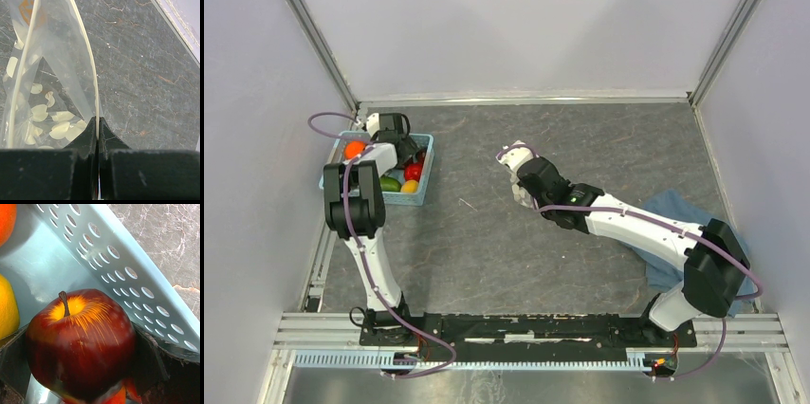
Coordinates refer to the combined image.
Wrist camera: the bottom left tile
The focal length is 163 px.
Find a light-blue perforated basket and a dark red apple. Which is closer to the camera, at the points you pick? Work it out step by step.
Light-blue perforated basket: pixel (135, 287), depth ≈ 10.5 cm
Dark red apple: pixel (81, 350), depth ≈ 8.2 cm
Compare the depths: 8.2 < 10.5
Closer: dark red apple
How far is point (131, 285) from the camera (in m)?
0.107
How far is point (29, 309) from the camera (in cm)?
14.8
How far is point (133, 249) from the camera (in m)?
0.080
